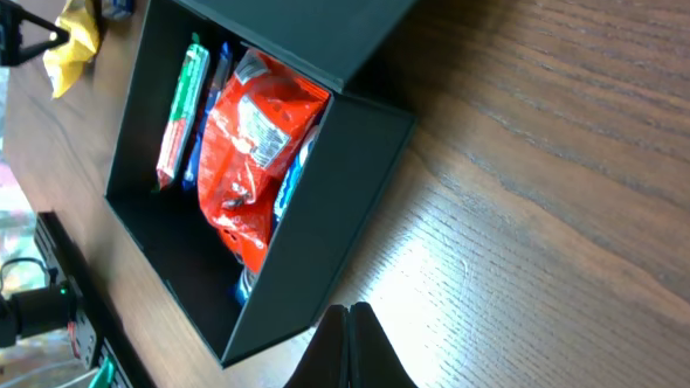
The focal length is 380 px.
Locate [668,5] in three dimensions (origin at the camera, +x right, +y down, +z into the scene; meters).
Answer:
(0.139, -0.081, 0.161)

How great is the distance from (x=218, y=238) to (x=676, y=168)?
311 mm

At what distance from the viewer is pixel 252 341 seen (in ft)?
0.795

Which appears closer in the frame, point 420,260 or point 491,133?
point 491,133

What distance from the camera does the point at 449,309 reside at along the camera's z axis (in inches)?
8.86

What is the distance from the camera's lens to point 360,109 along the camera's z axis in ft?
0.619

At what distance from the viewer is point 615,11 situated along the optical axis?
0.172 m

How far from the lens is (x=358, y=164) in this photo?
8.45 inches

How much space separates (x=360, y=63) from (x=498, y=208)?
10.8 centimetres

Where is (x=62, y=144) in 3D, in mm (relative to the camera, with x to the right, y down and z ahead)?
(-461, -81, 613)

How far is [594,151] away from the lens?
0.179m

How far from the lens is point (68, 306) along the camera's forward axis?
1.704ft

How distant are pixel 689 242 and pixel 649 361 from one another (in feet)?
0.185

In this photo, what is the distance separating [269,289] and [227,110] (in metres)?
0.117

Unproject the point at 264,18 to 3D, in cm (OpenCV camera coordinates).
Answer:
(-4.3, -9.5, 20.3)

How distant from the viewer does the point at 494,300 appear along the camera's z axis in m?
0.209

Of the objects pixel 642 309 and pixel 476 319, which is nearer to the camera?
pixel 642 309

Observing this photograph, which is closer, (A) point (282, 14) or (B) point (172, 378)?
(A) point (282, 14)

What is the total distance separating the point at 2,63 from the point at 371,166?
0.442 metres

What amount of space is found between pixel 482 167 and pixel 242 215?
149 millimetres

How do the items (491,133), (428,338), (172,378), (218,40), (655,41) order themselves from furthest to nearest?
(172,378)
(218,40)
(428,338)
(491,133)
(655,41)

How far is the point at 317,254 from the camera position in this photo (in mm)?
239

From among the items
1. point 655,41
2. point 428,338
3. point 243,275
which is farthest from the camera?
point 243,275
